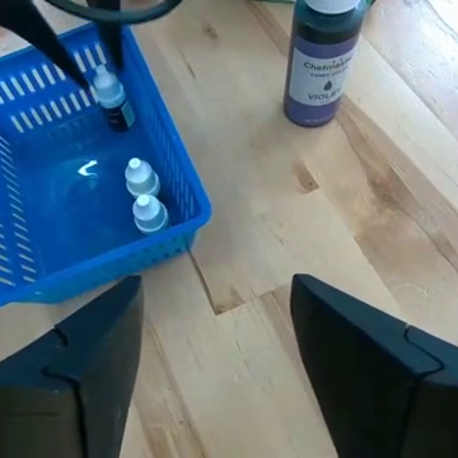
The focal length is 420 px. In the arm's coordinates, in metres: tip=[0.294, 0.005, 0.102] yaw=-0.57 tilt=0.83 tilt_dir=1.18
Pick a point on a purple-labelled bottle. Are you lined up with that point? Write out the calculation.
Purple-labelled bottle: at (321, 96)
Spot straight below the gripper: (250, 359)
Offset right in the image ≈ 0.050 m
Offset up in the image ≈ 0.140 m
Image right, in the arm's axes = (cos(yaw), sin(yaw)) = (cos(-0.57), sin(-0.57)) = (0.842, -0.540)
Image up, in the arm's axes = (-sin(yaw), cos(yaw)) = (0.540, 0.842)
Move = offset right × image right + offset up × image up = 0.050 × (0.842, -0.540) + 0.140 × (0.540, 0.842) = (0.118, 0.091) m
Goal = tip + move = (0.294, 0.005) + (0.118, 0.091) = (0.412, 0.096) m
Distance to move = √(0.118² + 0.091²) = 0.149 m
Lined up (within 0.02 m)? 0.149 ≥ 0.02, so no
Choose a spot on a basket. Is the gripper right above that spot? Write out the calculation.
Basket: at (55, 239)
Spot straight below the gripper: (250, 359)
Offset right in the image ≈ -0.113 m
Offset up in the image ≈ 0.071 m
Image right, in the arm's axes = (cos(yaw), sin(yaw)) = (cos(-0.57), sin(-0.57)) = (0.842, -0.540)
Image up, in the arm's axes = (-sin(yaw), cos(yaw)) = (0.540, 0.842)
Move = offset right × image right + offset up × image up = -0.113 × (0.842, -0.540) + 0.071 × (0.540, 0.842) = (-0.057, 0.121) m
Goal = tip + move = (0.294, 0.005) + (-0.057, 0.121) = (0.237, 0.126) m
Distance to move = √((-0.057)² + 0.121²) = 0.134 m
Lined up (within 0.02 m)? 0.134 ≥ 0.02, so no
